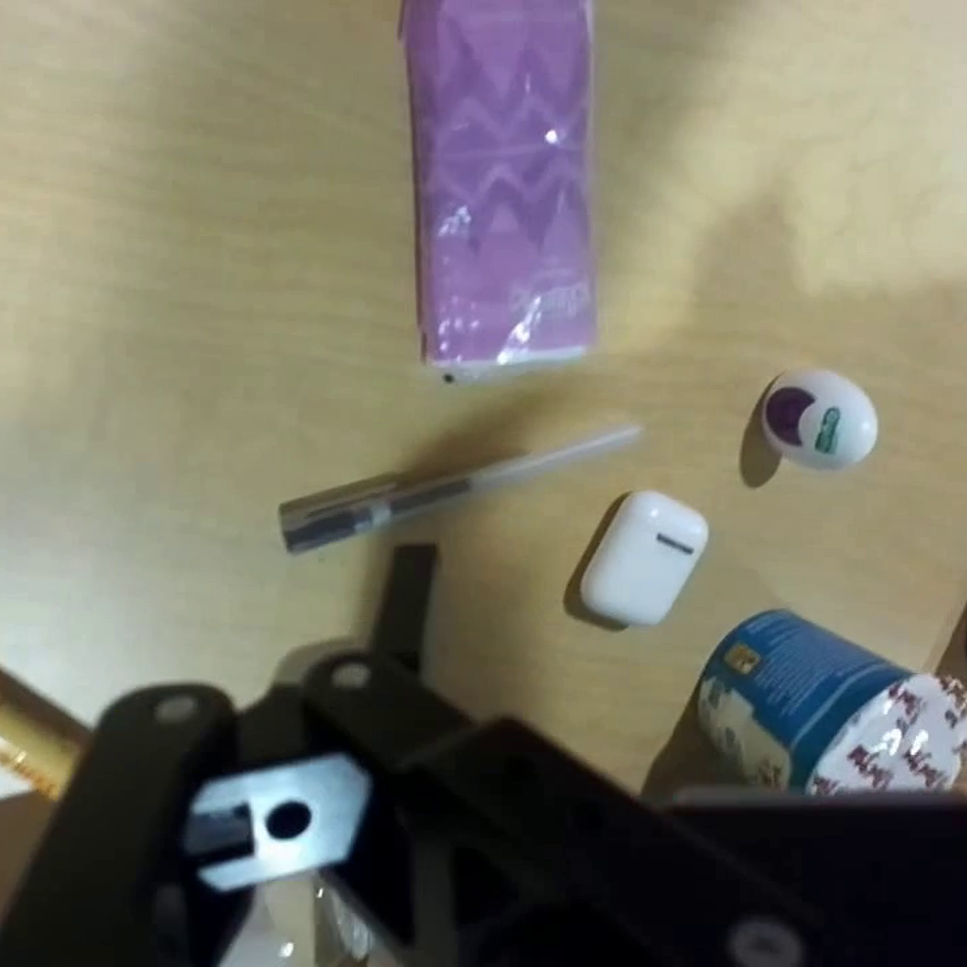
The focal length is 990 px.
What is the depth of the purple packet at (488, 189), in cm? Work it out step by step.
Physical span ~ 5.5 cm
Endpoints: (414, 190), (591, 188)
Span in pixels = sqrt((591 - 414)**2 + (190 - 188)**2) = 177 px
Distance = focal length * physical span / span in pixels = 990 * 5.5 / 177 = 30.8 cm
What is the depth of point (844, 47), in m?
0.36
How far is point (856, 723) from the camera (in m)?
0.37
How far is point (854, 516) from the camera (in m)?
0.46
